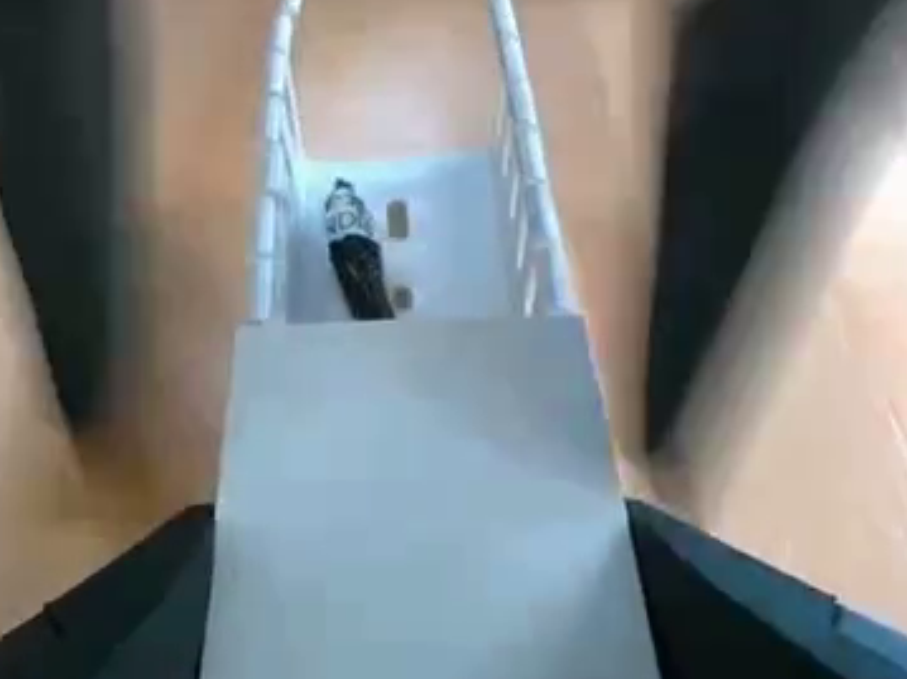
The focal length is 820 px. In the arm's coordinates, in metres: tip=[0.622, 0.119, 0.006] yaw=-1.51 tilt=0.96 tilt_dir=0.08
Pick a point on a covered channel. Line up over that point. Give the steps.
Covered channel: pixel (418, 536)
Spot straight below the gripper: (444, 550)
Offset right in the picture ≈ -0.004 m
Offset up in the picture ≈ -0.006 m
Picture right, in the arm's axes = (cos(yaw), sin(yaw)) = (cos(-1.51), sin(-1.51)) = (0.061, -0.998)
Picture up, in the arm's axes = (-sin(yaw), cos(yaw)) = (0.998, 0.061)
Move = offset right × picture right + offset up × picture up = -0.004 × (0.061, -0.998) + (-0.006) × (0.998, 0.061) = (-0.006, 0.004) m
Target = tip + move = (0.622, 0.119) + (-0.006, 0.004) = (0.616, 0.123) m
Distance to move = √((-0.006)² + 0.004²) = 0.007 m
Lined up to begin with (within 0.02 m)? 0.007 < 0.02, so yes
